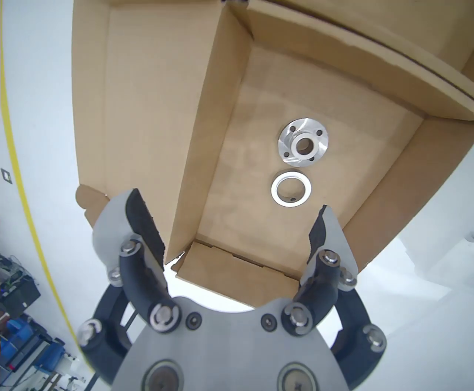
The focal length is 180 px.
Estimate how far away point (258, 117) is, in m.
0.208
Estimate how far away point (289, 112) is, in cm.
19.9
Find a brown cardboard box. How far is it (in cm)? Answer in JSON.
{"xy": [186, 94], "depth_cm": 16.2}
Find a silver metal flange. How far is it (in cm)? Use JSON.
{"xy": [298, 139], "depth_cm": 18.9}
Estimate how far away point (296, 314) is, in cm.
5.6
